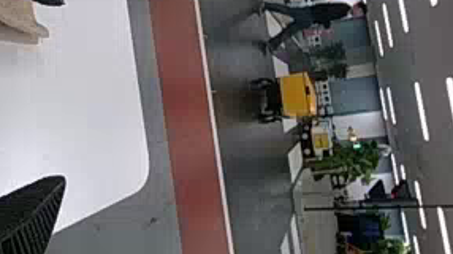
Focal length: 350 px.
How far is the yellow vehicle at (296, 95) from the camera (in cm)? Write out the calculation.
Actual size ≈ 71.7 cm
Edges: (262, 101), (315, 93)
Size in the image = √((315 - 262)² + (101 - 93)²) = 54 px
Depth = focal length · actual size / size in the image = 350 · 71.7 / 54 = 464.7 cm
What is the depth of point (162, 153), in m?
2.121
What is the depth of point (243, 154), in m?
3.776
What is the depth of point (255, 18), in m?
5.660
